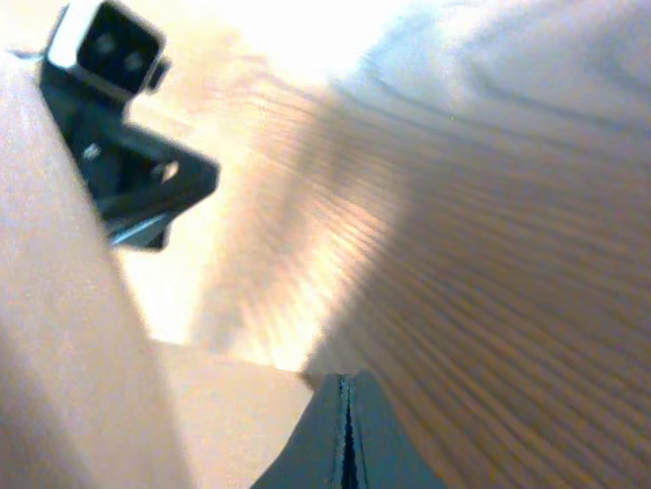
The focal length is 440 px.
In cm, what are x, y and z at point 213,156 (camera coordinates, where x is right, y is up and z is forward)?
(-16.3, 12.8, 65.6)

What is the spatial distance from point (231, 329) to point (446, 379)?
246 mm

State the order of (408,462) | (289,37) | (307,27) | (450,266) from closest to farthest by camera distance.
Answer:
(408,462) < (450,266) < (307,27) < (289,37)

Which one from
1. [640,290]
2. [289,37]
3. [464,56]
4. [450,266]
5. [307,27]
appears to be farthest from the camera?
[289,37]

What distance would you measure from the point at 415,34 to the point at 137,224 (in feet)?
0.758

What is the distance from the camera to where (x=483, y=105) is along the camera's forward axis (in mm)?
233

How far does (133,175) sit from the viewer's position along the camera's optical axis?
0.763ft

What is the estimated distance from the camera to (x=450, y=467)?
6.99 inches

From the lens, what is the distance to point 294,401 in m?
0.262

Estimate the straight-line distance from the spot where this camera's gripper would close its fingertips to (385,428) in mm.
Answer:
30

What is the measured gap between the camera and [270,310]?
1.151ft

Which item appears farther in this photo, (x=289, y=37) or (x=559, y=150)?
(x=289, y=37)

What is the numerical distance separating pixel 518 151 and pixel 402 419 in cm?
13.8

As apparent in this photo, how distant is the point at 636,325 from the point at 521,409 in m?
0.051

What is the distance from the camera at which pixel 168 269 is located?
2.096ft

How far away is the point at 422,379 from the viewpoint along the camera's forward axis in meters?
0.205

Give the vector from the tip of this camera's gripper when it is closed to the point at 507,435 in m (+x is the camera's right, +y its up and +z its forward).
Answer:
(0.064, -0.038, 0.068)

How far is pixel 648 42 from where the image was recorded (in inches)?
6.62

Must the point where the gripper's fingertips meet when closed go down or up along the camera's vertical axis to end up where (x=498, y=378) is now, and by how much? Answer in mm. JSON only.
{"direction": "down", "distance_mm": 20}

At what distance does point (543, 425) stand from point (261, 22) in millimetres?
726

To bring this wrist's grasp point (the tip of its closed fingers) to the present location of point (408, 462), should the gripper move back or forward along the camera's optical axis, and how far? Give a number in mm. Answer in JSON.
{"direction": "back", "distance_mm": 38}

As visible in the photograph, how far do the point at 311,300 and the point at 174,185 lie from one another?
133mm

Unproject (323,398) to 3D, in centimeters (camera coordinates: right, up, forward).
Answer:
(0.0, -2.7, 7.8)

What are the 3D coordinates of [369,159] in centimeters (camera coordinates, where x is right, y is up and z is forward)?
(3.1, 6.0, 30.8)

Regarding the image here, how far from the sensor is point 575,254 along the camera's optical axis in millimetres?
164

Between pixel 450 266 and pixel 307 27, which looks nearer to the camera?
pixel 450 266
